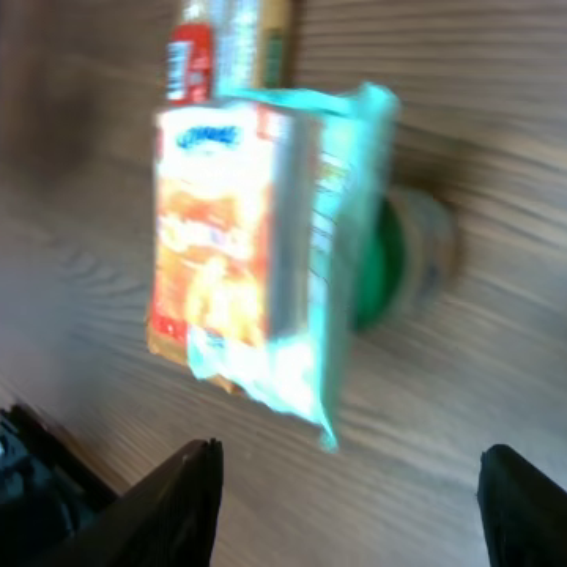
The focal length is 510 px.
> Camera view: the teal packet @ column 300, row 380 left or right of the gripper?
Left, no doubt.
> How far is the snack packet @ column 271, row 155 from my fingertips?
I estimate 3.7 in.
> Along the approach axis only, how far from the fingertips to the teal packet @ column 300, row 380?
The teal packet @ column 300, row 380: 3.3 in.
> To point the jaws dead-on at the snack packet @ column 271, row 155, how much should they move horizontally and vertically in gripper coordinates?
It's 0.9 in to the left and 1.7 in up in the gripper's frame.
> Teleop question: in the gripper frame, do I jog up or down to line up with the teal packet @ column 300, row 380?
For pointing at the teal packet @ column 300, row 380, the required vertical shift in gripper coordinates is down.
